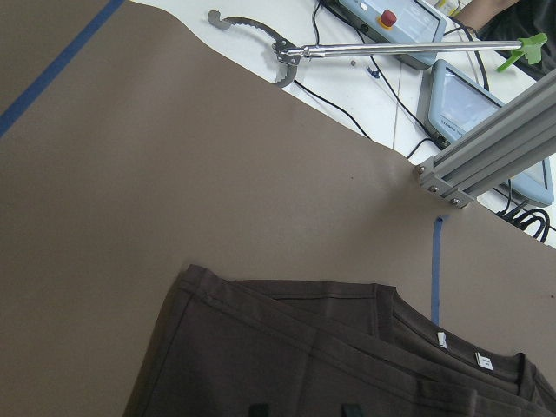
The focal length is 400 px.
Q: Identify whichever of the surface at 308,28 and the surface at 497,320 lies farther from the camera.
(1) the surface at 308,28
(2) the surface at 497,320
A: 1
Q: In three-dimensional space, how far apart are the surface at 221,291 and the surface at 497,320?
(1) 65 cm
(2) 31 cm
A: 2
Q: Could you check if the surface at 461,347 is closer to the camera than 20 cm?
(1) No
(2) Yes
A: 1
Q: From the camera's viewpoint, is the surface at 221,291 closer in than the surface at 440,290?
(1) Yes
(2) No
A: 1
